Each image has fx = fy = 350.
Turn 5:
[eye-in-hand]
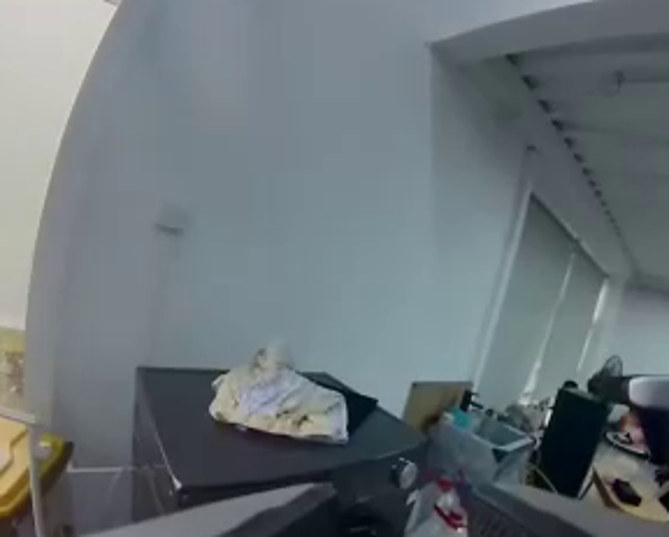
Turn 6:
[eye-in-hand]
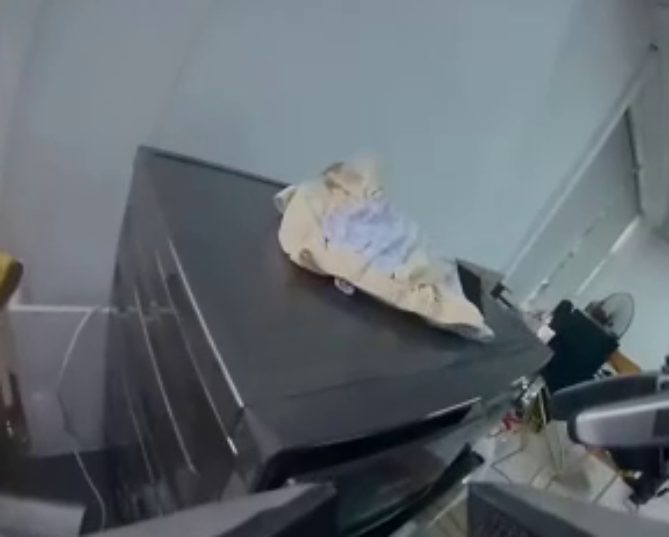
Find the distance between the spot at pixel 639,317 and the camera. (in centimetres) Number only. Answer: 404.0
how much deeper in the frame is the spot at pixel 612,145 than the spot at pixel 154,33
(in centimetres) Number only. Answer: 165.6
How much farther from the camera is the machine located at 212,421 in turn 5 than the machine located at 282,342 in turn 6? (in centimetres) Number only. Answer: 41.1
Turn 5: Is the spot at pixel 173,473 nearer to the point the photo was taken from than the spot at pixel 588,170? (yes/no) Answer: Yes
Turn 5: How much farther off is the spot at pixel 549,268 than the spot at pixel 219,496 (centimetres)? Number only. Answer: 266.4
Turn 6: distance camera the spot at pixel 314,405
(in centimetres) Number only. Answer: 20.8
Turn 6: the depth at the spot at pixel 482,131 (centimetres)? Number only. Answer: 120.8
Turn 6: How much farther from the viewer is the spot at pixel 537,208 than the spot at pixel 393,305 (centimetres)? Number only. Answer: 149.2
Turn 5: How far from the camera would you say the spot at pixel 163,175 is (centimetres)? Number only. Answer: 106.2
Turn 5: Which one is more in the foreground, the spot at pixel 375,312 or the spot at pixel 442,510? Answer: spot at pixel 442,510
